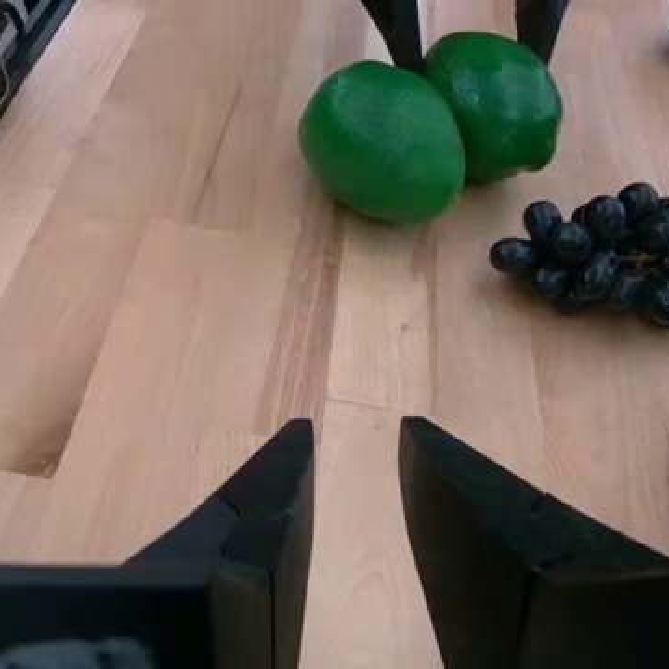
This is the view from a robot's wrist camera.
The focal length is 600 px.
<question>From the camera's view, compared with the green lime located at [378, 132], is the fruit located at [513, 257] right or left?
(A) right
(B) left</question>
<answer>A</answer>
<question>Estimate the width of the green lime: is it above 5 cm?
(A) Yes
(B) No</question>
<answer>A</answer>
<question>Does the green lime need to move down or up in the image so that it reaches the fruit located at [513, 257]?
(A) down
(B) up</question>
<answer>A</answer>
